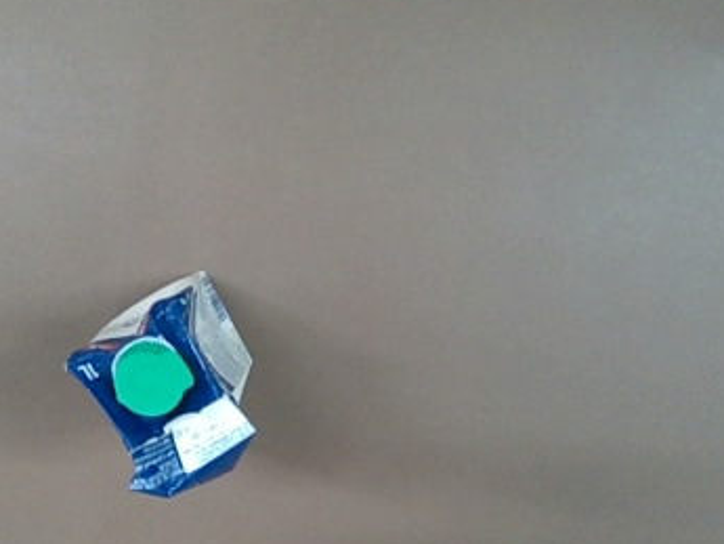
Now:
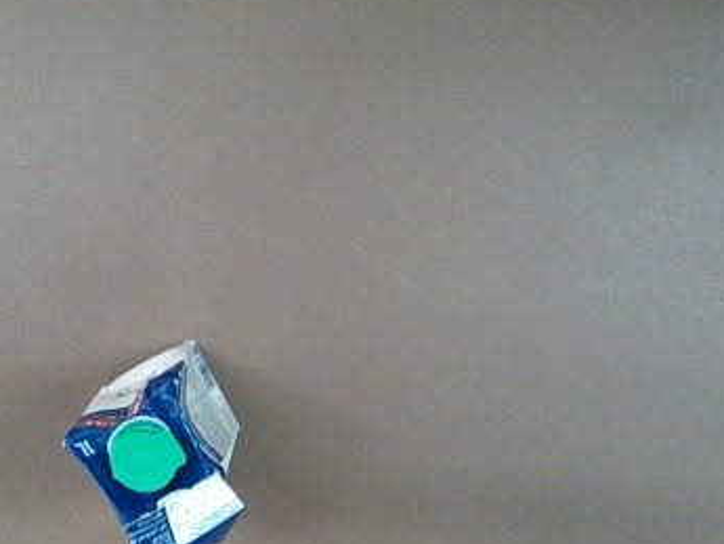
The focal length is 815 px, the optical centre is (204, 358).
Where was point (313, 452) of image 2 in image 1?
[329, 387]
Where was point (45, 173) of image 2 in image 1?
[48, 97]
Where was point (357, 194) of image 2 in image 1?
[376, 115]
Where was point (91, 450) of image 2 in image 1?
[94, 373]
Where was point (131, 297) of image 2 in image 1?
[139, 226]
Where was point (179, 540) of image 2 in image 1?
[187, 467]
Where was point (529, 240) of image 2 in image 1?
[558, 163]
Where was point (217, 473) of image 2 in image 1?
[226, 398]
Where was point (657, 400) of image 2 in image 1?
[691, 331]
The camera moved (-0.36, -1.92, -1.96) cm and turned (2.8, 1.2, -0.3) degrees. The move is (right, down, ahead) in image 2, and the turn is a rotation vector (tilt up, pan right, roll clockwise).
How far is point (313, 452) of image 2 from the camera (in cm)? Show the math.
In image 1: (329, 387)
Lens distortion: small
With the camera's turn undone = (329, 387) rotated by (-2.8, -1.2, 0.3) degrees = (312, 427)
Shift in y = 427 - 452 = -25 px
Pixels from centre = 427 - 358 = 69 px
Depth = (focal length * move down - pixels from centre * move ahead) / shift = (815 * (-1.92) - 69 * (-1.96)) / (-25) = (-1564.8 - (-135.24)) / (-25) = -1429.56 / (-25) = 57.2 cm
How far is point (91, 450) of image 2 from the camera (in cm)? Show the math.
In image 1: (94, 373)
Lens distortion: small
With the camera's turn undone = (94, 373) rotated by (-2.8, -1.2, 0.3) degrees = (76, 412)
Shift in y = 412 - 450 = -38 px
Pixels from centre = 412 - 358 = 54 px
Depth = (focal length * move down - pixels from centre * move ahead) / shift = (815 * (-1.92) - 54 * (-1.96)) / (-38) = (-1564.8 - (-105.84)) / (-38) = -1458.96 / (-38) = 38.4 cm
